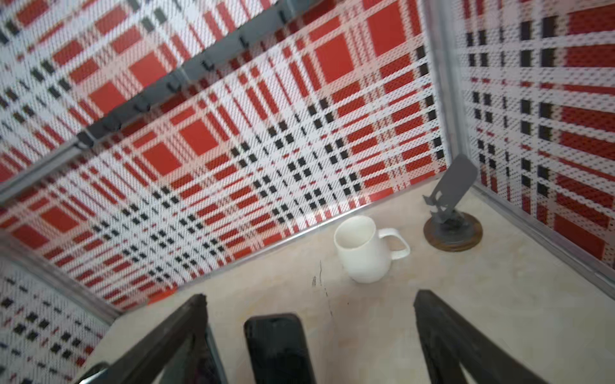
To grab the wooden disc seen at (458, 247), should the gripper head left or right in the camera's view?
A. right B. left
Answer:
A.
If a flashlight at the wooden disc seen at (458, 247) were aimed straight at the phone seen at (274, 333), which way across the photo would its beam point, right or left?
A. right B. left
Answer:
B.
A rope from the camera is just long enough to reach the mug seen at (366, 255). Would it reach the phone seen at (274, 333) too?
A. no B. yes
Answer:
B.
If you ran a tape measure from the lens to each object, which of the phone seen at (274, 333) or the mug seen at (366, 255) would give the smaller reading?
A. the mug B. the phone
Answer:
B.
